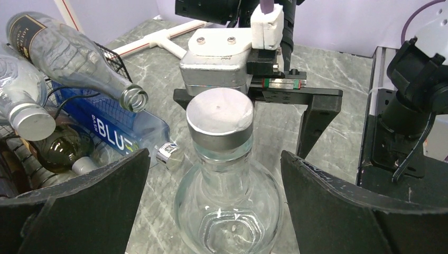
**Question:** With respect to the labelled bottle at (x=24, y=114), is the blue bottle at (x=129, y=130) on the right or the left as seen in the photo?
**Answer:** right

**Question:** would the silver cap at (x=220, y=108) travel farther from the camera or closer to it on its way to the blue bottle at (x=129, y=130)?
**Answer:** farther

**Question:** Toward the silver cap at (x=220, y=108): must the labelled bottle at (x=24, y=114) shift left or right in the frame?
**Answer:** right

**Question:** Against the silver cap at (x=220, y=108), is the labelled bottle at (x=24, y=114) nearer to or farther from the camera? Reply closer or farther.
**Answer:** farther

